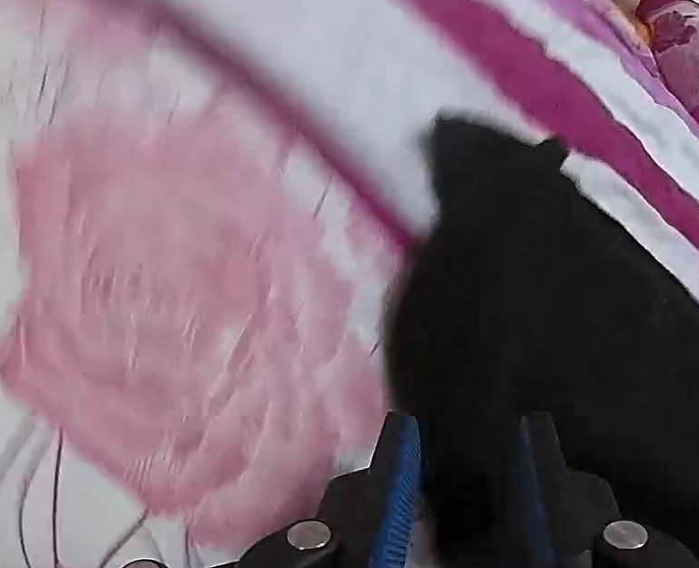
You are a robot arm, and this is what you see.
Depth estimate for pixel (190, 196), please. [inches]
roughly 6 in
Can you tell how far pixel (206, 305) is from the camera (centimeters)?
roughly 14 cm
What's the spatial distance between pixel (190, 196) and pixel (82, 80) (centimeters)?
roughly 6 cm
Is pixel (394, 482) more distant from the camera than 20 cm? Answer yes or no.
no
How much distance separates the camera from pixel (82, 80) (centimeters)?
roughly 15 cm
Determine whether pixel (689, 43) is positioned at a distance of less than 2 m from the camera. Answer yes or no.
yes
